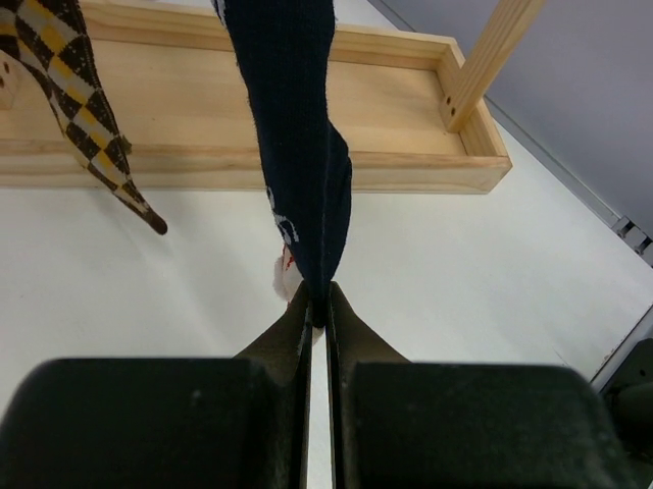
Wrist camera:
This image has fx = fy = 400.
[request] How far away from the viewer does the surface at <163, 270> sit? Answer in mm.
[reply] 361 millimeters
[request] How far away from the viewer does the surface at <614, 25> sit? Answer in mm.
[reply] 503 millimeters
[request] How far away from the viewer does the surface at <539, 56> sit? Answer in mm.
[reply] 587 millimeters
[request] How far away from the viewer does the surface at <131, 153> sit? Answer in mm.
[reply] 354 millimeters
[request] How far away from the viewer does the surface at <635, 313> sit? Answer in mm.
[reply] 454 millimeters
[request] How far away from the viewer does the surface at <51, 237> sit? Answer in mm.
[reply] 354 millimeters
